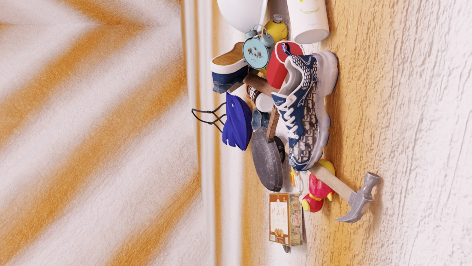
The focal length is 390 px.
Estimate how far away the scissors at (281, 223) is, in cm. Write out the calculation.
Edge pixels: (282, 195), (286, 253)
Physical span across the view ≈ 17.9 cm
Span in the image = √((286 - 282)² + (253 - 195)²) = 58 px
Distance = focal length · physical span / span in the image = 390 · 17.9 / 58 = 120.4 cm
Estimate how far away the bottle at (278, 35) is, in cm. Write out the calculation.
Edge pixels: (271, 19), (265, 74)
Physical span across the view ≈ 15.5 cm
Span in the image = √((271 - 265)² + (74 - 19)²) = 55 px
Distance = focal length · physical span / span in the image = 390 · 15.5 / 55 = 109.9 cm
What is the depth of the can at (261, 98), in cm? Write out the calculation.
Edge pixels: (246, 94), (273, 106)
Physical span across the view ≈ 9.2 cm
Span in the image = √((273 - 246)² + (106 - 94)²) = 30 px
Distance = focal length · physical span / span in the image = 390 · 9.2 / 30 = 119.6 cm
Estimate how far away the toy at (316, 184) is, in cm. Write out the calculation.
Edge pixels: (328, 160), (312, 212)
Physical span across the view ≈ 12.5 cm
Span in the image = √((328 - 312)² + (212 - 160)²) = 54 px
Distance = focal length · physical span / span in the image = 390 · 12.5 / 54 = 90.3 cm
